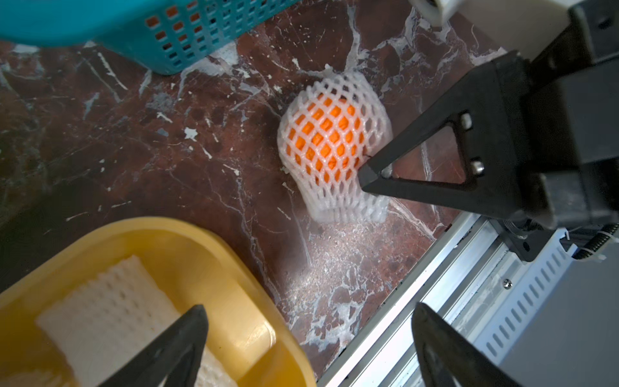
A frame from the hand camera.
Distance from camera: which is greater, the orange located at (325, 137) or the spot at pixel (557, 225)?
The orange located at (325, 137) is further.

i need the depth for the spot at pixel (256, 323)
I'd say 17.8 cm.

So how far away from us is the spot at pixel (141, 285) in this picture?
Close to 14.2 cm.

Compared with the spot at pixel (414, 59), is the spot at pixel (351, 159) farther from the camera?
no

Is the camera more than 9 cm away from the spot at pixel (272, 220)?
yes

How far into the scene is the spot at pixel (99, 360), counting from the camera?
I'd estimate 12.8 cm.

